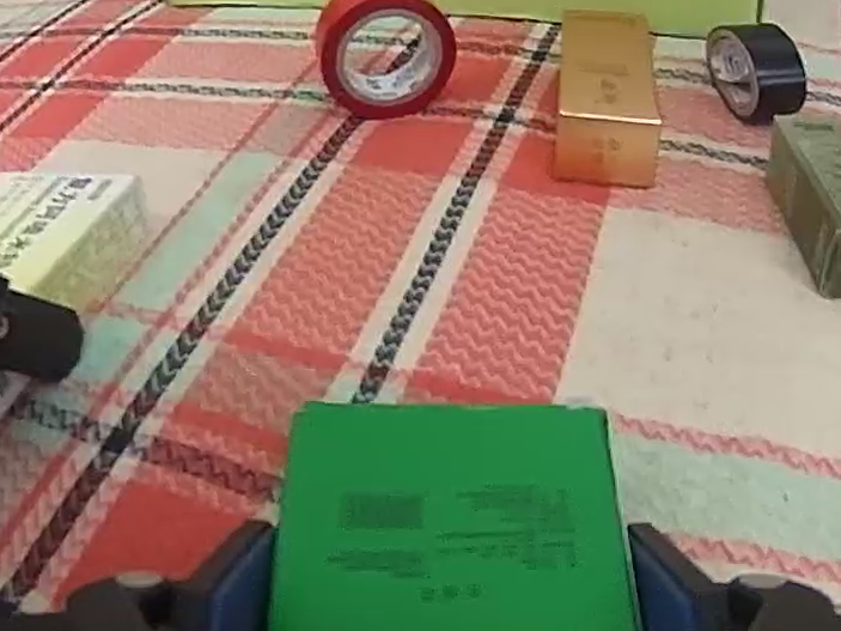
Question: The gold box at x=610, y=113 narrower than 0.06 meters? Answer yes or no.
Answer: yes

Question: Going by the image alone, is the red tape roll on the right or the left of the gold box at x=610, y=113?
Answer: left

Question: So to get the green box at x=451, y=551 to the gold box at x=610, y=113, are we moving it closer to the camera or farther from the camera?
Answer: farther

